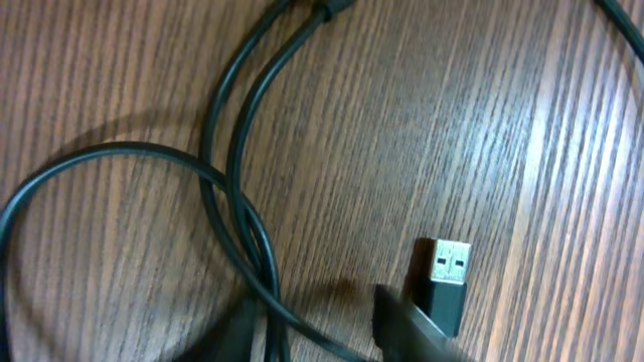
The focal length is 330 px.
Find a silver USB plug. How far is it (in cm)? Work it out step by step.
Location: (450, 259)
Edge pixels: (447, 282), (452, 241)
Size in the image = √((452 - 447)² + (282 - 241)²) = 41 px
Physical size ≈ 1.3 cm
Depth = focal length · physical size / size in the image = 330 · 1.3 / 41 = 10.5 cm
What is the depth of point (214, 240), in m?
0.10
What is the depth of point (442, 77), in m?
0.10
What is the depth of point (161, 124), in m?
0.10
